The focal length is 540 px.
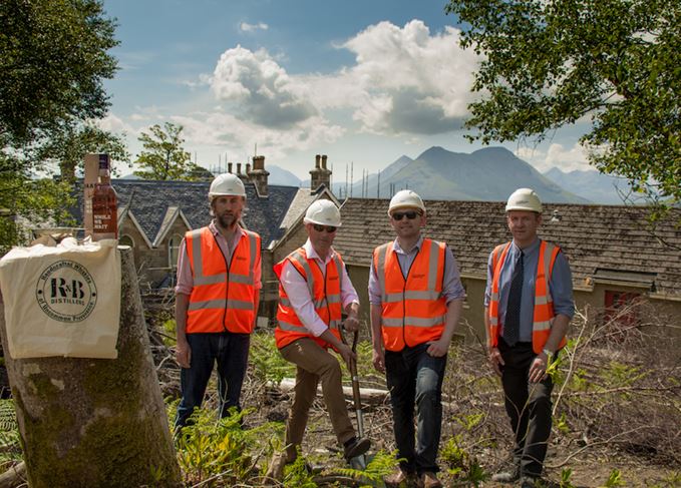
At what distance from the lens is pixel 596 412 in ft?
17.3

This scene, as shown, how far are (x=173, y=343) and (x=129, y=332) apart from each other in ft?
25.2

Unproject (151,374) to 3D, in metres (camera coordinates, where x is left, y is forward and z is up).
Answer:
(1.04, 2.96, -0.72)

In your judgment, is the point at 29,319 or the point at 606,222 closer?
the point at 29,319

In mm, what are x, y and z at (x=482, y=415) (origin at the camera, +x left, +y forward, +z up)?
(-1327, 5016, -1598)

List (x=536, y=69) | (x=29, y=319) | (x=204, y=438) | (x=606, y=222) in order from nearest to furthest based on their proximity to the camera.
1. (x=29, y=319)
2. (x=204, y=438)
3. (x=536, y=69)
4. (x=606, y=222)

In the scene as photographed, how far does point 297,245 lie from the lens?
31.8m

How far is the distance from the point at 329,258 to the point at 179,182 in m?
29.2

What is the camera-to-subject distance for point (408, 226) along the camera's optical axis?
4223 millimetres

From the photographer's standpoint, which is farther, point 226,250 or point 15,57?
point 15,57

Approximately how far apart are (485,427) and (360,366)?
152 inches

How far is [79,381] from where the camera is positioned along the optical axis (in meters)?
2.68

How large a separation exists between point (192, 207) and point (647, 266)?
2301cm

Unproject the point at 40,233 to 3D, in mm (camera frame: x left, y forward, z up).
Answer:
(1596, 2865, 53)

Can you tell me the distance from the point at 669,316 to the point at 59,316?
954cm

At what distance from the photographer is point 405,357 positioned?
13.8 feet

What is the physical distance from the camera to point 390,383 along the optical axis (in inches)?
170

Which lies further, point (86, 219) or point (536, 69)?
point (536, 69)

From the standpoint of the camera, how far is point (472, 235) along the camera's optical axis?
22594mm

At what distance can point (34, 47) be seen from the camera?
12953mm

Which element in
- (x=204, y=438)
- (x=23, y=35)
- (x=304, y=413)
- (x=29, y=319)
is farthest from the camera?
(x=23, y=35)

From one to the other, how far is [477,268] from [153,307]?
13.6 m

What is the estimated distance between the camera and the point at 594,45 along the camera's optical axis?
995 centimetres
